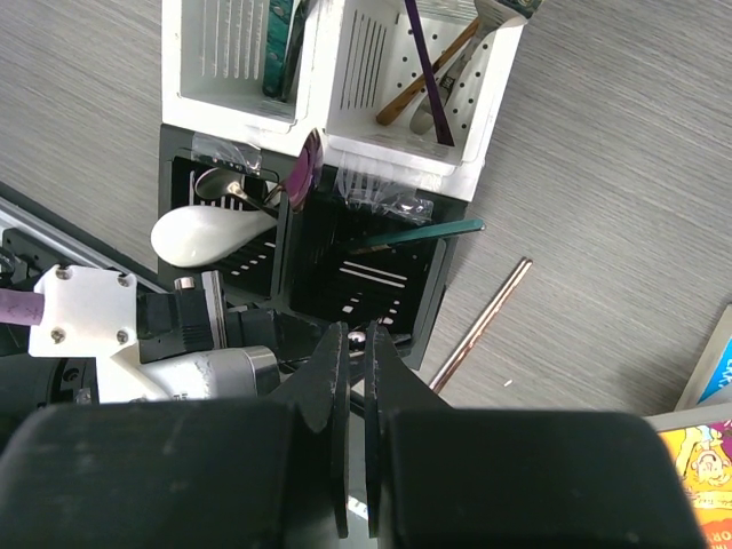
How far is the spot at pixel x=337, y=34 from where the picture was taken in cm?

22.4

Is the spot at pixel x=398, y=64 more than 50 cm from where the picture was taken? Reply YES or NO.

NO

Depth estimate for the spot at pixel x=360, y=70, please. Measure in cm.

27.2

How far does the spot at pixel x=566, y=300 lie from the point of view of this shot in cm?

36.4

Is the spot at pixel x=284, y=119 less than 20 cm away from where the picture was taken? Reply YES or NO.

NO

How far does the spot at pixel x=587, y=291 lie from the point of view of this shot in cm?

35.7

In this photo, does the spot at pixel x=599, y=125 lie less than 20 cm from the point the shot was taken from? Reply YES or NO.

NO

